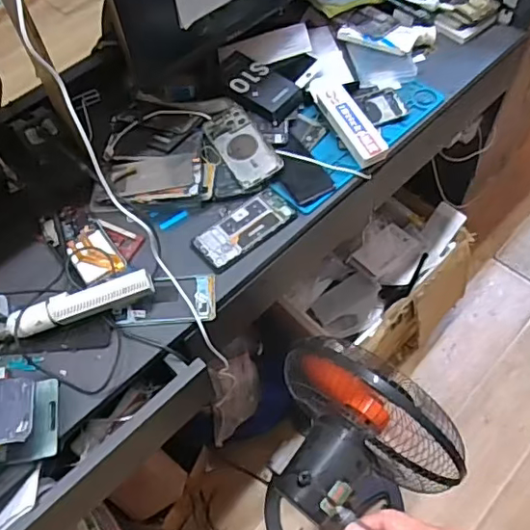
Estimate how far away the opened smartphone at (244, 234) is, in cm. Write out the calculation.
Edges: (202, 257), (283, 198)
Actual span across the line of sight ≈ 15.0 cm
Apparent span = sqrt((283 - 202)^2 + (257 - 198)^2) = 100 px
Focal length ≈ 560 px
Distance from the camera = focal length * actual span / apparent span = 560 * 15.0 / 100 = 84.0 cm
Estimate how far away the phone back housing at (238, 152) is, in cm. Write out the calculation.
Edges: (215, 115), (264, 181)
Actual span across the line of sight ≈ 13.3 cm
Apparent span = sqrt((264 - 215)^2 + (181 - 115)^2) = 82 px
Distance from the camera = focal length * actual span / apparent span = 560 * 13.3 / 82 = 90.8 cm
